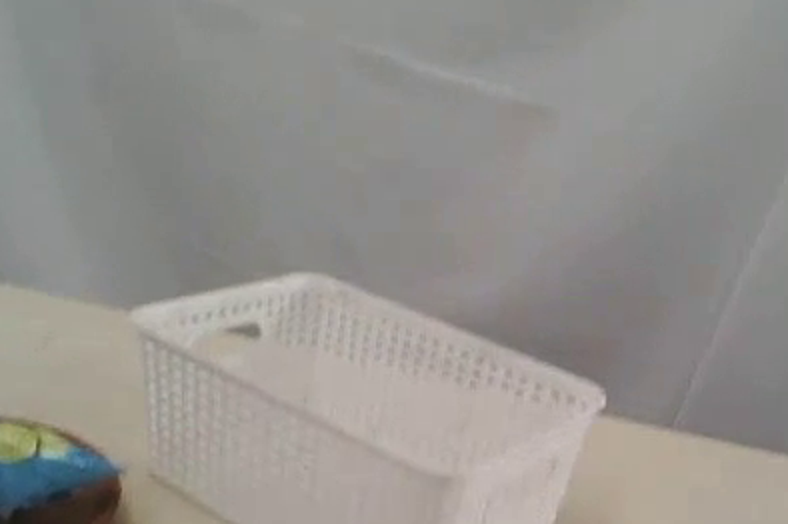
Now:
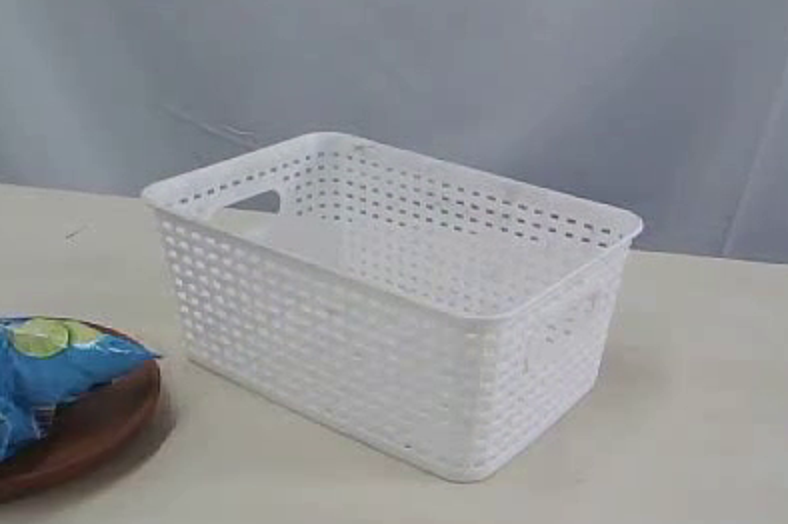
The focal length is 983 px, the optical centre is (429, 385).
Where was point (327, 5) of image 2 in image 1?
[326, 149]
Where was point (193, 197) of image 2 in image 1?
[177, 323]
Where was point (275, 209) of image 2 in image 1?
[254, 338]
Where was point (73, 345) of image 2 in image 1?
[40, 453]
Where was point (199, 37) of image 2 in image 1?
[200, 163]
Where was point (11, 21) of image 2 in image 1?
[21, 126]
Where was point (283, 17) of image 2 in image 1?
[283, 155]
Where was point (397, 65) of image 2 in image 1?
[386, 211]
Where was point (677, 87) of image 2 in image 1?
[646, 264]
